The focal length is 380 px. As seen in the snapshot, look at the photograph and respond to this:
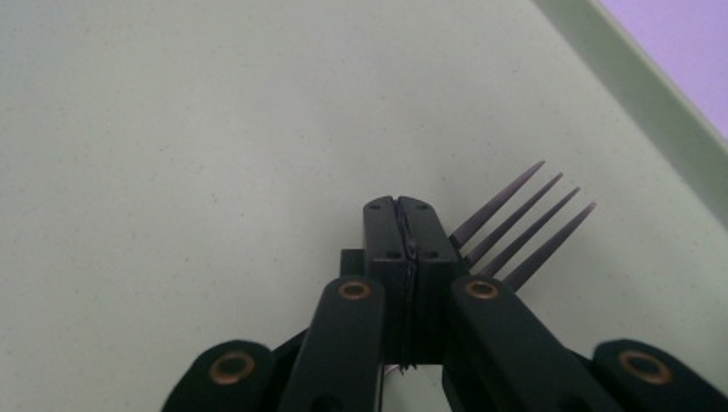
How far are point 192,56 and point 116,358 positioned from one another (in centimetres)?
10.6

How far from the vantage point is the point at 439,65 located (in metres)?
0.139

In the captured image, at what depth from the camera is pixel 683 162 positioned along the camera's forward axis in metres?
0.121

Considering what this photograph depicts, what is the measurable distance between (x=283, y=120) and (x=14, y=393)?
11.3 centimetres

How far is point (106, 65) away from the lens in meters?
0.142

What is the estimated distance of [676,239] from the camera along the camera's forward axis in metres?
0.118

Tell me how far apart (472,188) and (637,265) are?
55mm

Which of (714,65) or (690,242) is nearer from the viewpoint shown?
(690,242)

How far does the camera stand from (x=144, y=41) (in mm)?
145

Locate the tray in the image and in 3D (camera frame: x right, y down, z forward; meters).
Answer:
(209,127), at (-0.054, -0.028, 0.133)

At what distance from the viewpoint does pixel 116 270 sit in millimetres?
119

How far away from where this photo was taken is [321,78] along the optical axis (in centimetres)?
13.8

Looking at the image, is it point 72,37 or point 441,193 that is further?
point 72,37

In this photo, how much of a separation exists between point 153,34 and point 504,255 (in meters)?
0.150

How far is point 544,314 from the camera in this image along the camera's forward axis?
0.099 metres

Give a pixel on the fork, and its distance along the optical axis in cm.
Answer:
(530,234), 10.2 cm

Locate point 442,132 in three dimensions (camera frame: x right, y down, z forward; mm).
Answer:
(27, -25, 131)

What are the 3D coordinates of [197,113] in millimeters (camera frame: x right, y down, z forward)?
(-59, -33, 135)
